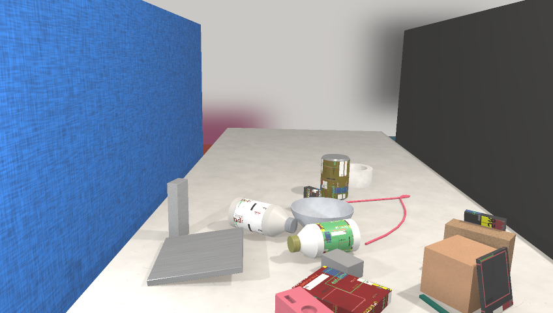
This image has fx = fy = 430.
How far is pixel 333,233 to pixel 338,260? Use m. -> 0.07 m
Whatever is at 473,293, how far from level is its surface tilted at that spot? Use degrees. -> 90 deg
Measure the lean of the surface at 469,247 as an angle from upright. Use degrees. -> 90 deg
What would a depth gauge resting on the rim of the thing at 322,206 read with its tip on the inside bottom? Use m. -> 0.05 m
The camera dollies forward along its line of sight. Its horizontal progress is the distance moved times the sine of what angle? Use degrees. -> 77 deg
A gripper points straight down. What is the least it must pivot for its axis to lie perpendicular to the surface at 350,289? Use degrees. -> 0 deg
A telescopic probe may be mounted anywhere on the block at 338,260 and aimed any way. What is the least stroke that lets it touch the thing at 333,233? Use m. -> 0.01 m
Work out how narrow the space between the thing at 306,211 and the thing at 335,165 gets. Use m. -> 0.14 m
